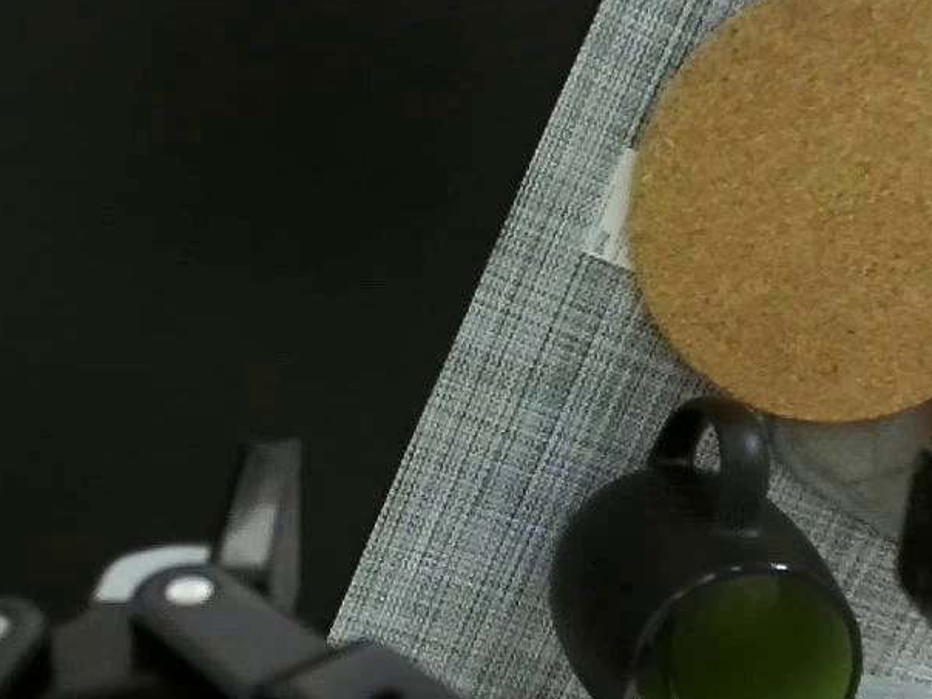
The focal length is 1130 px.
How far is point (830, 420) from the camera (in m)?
0.475
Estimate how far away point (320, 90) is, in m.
0.427
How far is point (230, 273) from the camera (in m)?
0.442
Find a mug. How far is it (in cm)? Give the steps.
Pixel: (705, 627)
Edges: (567, 656), (809, 540)
Span in pixels = sqrt((809 - 567)^2 + (656 - 540)^2) = 268 px
Physical span ≈ 9.8 cm
Distance = focal length * physical span / span in pixels = 1130 * 9.8 / 268 = 41.3 cm
